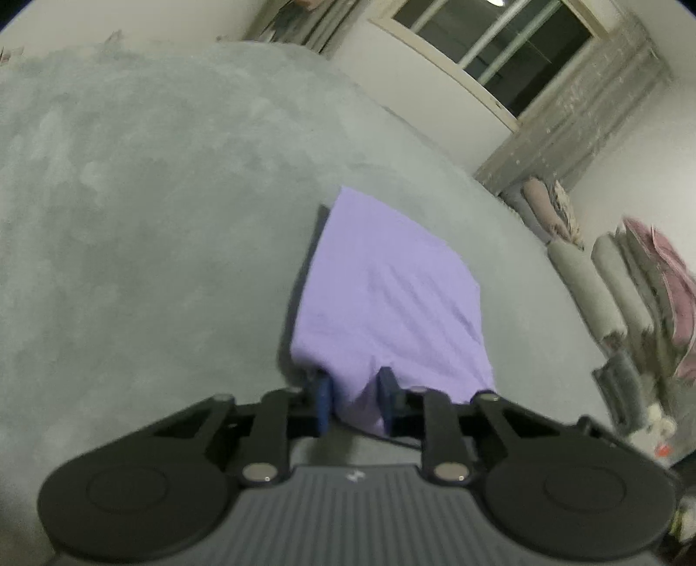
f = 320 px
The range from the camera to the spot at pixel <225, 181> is 7.7in.
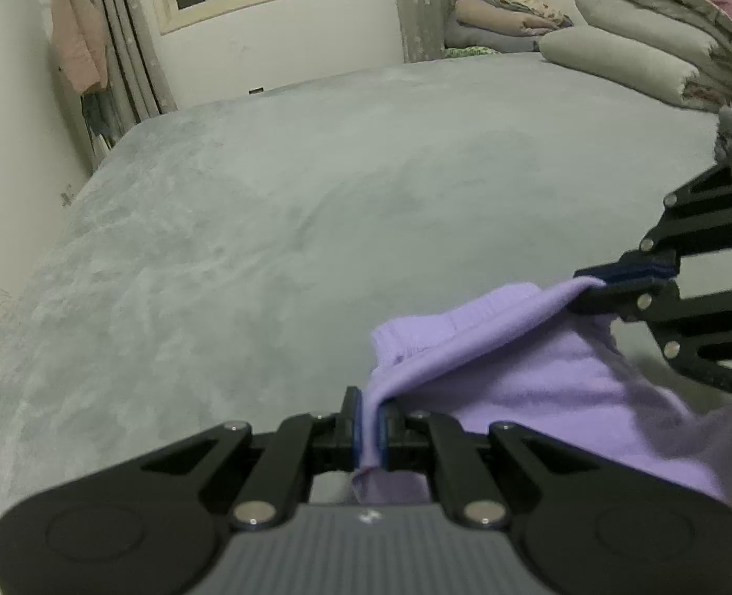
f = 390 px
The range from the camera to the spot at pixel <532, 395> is 6.4in.
